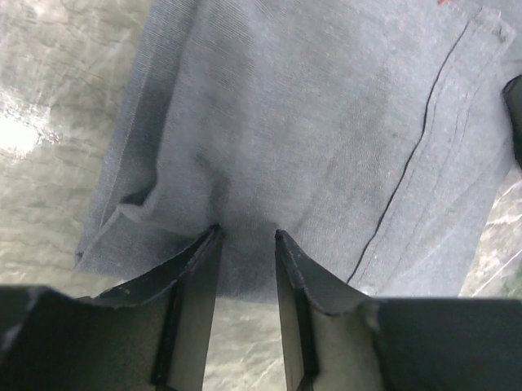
> In this image, is the grey cloth @ column 343, row 124 less than 50 millimetres from the tips of the fingers?
A) Yes
B) No
B) No
